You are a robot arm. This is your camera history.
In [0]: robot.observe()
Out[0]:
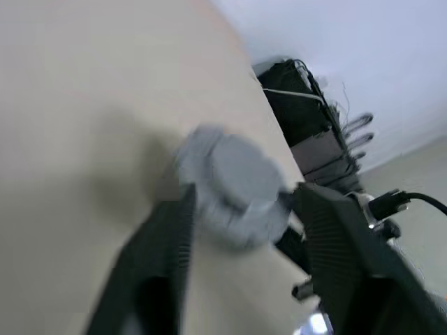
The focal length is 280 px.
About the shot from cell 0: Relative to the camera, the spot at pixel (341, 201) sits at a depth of 80 millimeters.
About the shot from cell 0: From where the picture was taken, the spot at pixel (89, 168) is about 152 millimeters away.
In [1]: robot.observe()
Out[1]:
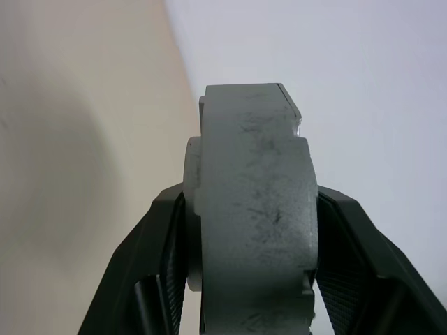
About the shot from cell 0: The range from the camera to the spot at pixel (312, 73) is 964 millimeters.
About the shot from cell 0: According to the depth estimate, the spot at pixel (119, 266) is 69 millimeters from the camera.
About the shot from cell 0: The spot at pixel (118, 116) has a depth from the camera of 191 millimeters.
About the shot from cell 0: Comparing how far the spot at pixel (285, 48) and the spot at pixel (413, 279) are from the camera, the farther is the spot at pixel (285, 48).
